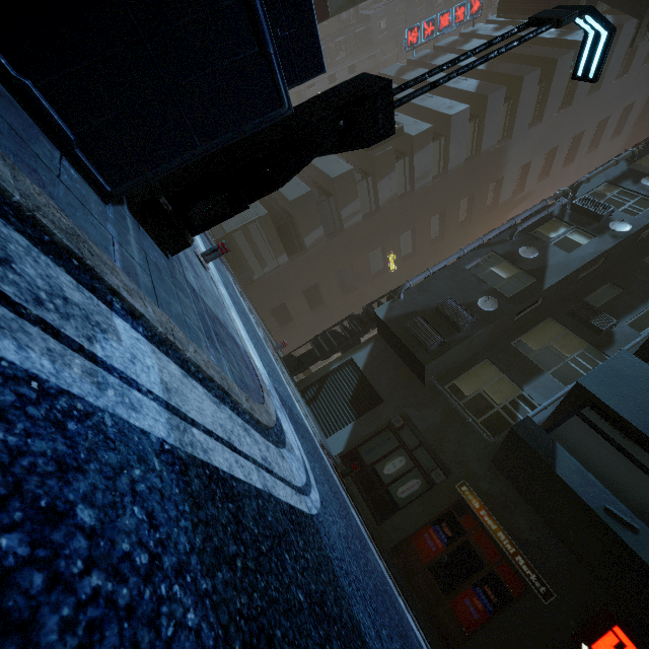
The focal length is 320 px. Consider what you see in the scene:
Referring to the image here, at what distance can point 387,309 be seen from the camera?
12203 mm

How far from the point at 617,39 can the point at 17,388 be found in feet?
124

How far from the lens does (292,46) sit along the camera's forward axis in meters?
2.37

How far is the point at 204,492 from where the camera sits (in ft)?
4.68

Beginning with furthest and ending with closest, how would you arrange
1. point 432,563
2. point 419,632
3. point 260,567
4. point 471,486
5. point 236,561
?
point 471,486, point 432,563, point 419,632, point 260,567, point 236,561

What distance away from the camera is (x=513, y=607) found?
25.7ft

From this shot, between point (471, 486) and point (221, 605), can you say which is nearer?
point (221, 605)

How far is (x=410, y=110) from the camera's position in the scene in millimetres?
23969

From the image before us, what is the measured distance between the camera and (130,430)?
1.17 metres

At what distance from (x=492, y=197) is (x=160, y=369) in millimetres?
33740

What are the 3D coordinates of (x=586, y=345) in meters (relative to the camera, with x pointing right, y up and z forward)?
(9.11, -0.72, 11.27)

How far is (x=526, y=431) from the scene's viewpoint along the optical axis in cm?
734

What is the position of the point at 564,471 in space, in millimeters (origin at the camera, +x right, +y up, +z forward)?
(4980, -3043, 6738)

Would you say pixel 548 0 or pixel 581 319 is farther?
pixel 548 0

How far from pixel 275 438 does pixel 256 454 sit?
1.25 metres

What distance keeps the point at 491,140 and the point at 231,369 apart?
2810 centimetres

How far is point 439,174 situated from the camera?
79.3ft

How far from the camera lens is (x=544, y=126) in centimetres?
2552

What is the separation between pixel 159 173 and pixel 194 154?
0.99 feet

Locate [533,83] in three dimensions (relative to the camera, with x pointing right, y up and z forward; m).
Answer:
(14.44, 16.61, 22.38)

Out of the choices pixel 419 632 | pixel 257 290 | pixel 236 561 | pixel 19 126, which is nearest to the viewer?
pixel 236 561

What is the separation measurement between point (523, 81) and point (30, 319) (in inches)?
1188

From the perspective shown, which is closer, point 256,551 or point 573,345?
point 256,551
